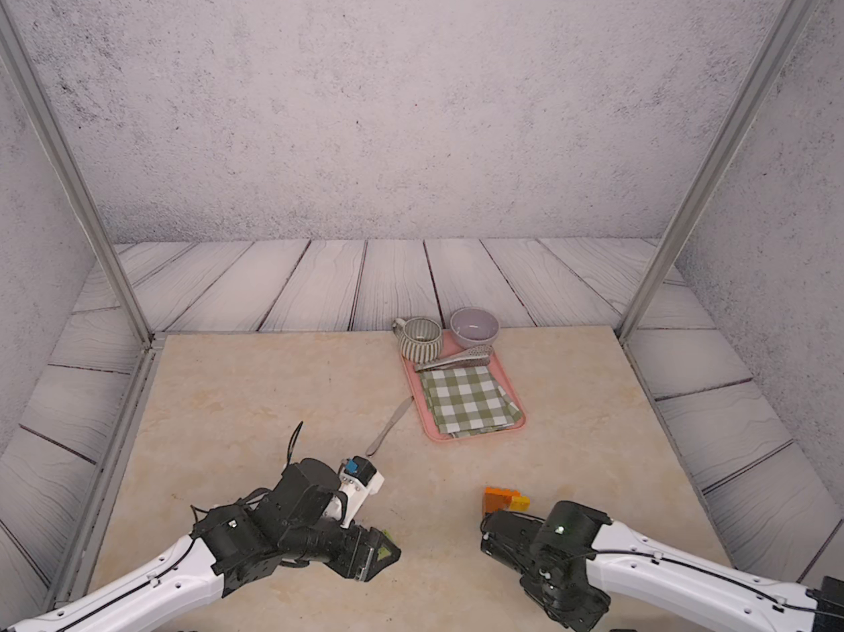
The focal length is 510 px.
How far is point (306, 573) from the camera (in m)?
0.869
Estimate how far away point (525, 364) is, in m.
1.176
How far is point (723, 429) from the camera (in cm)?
95.6
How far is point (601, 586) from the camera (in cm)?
54.0
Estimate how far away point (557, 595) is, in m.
0.626
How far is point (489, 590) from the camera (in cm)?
84.7
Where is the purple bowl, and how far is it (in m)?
(471, 328), 1.205 m
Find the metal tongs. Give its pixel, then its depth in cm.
(467, 358), 112.6 cm
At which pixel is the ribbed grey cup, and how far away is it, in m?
(420, 339), 1.129 m
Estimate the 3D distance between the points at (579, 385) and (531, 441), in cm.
20.3
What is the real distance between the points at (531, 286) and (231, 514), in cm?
89.6
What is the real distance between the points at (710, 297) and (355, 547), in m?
0.849
